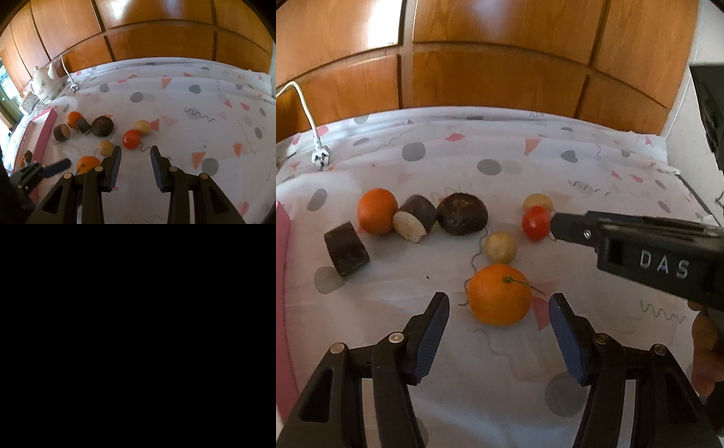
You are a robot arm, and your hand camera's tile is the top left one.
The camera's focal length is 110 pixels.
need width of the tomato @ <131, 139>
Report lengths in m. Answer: 0.027 meters, roughly.
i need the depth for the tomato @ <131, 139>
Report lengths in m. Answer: About 0.153 meters.
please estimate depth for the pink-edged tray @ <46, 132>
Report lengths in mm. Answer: It's roughly 208 millimeters from the lens.
